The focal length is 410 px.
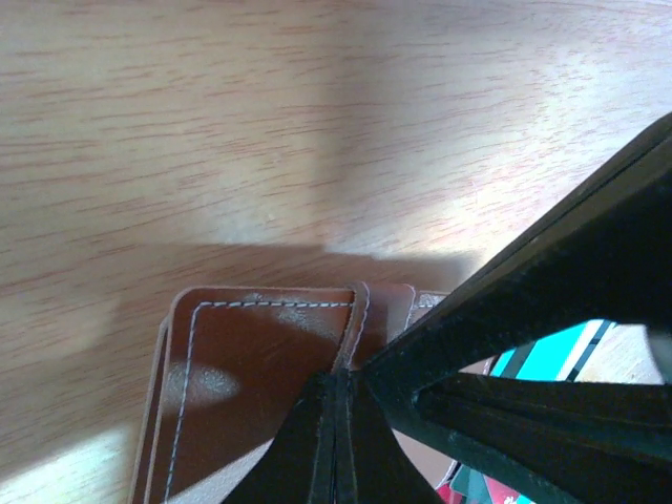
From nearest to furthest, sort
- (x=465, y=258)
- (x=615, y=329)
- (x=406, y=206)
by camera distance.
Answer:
(x=406, y=206)
(x=465, y=258)
(x=615, y=329)

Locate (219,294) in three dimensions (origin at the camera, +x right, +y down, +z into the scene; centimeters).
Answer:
(-2.4, 1.0, 8.6)

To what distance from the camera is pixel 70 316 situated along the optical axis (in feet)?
0.243

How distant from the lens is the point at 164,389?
3.40 inches

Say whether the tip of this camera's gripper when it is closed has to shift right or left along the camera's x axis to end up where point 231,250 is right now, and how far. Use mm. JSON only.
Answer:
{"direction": "left", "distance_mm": 22}

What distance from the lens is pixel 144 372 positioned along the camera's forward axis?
0.281 ft

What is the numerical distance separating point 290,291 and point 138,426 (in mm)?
44

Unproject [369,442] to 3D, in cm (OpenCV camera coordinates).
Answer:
(0.6, 3.0, 6.3)

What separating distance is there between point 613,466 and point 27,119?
0.109m

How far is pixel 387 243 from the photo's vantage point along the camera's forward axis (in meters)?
0.114

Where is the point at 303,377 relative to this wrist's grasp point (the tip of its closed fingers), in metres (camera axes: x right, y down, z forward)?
(-0.008, -0.002, 0.006)

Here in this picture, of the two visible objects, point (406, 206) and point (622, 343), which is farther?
point (622, 343)

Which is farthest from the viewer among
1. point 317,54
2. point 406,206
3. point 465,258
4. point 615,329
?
point 615,329

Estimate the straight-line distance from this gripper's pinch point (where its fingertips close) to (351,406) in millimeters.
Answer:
21

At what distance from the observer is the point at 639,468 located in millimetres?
66

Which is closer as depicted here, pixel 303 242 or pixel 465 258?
pixel 303 242

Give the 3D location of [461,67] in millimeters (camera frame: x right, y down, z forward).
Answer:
(34, -48, 109)

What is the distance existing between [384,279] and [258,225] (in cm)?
4.4

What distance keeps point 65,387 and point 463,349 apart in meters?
0.074

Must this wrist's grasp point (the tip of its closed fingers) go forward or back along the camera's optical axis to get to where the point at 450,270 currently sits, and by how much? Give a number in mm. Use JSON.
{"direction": "forward", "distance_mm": 38}

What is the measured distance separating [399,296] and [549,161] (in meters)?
0.085

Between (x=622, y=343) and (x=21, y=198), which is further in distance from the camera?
(x=622, y=343)

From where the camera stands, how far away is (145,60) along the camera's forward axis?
0.068m

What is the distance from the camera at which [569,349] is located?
0.660 ft

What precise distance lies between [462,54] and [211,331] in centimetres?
9.3

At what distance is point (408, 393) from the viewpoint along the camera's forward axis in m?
0.084

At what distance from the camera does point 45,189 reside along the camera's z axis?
6.6cm
